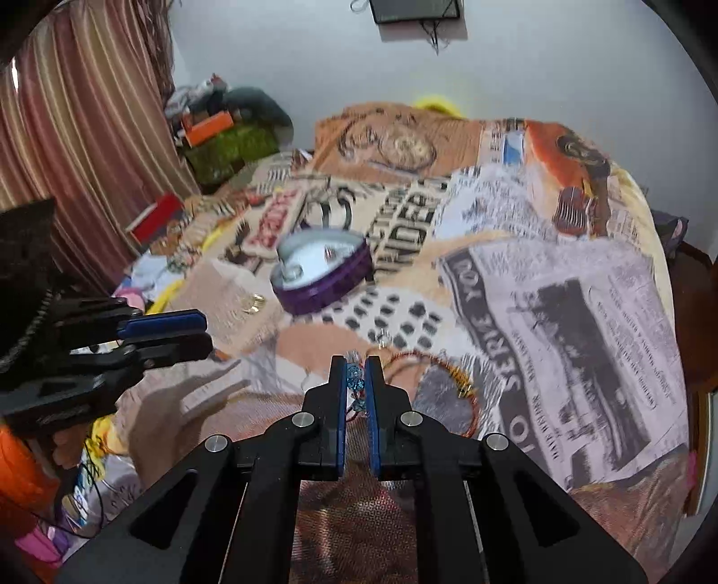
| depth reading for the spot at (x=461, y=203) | 317 mm |
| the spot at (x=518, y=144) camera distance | 516 mm |
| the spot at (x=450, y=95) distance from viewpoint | 1016 mm |
